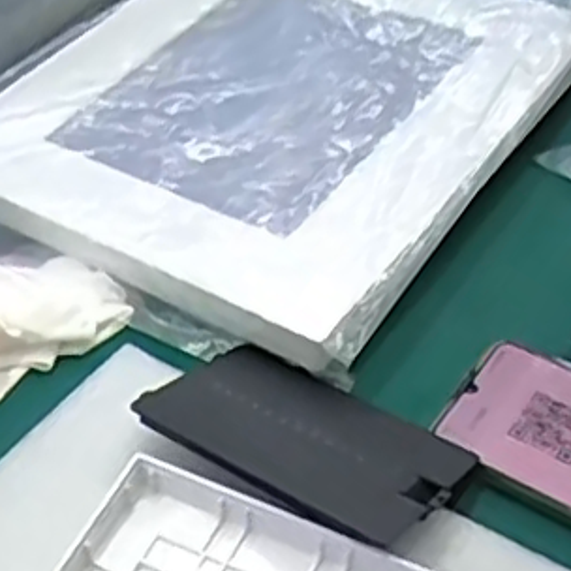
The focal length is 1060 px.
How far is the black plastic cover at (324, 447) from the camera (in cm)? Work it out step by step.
Edges: (168, 383), (434, 508)
True span ~ 12.1 cm
Apparent span = sqrt((434 - 168)**2 + (508 - 383)**2) = 294 px
Depth = focal length * true span / apparent span = 1060 * 12.1 / 294 = 43.6 cm
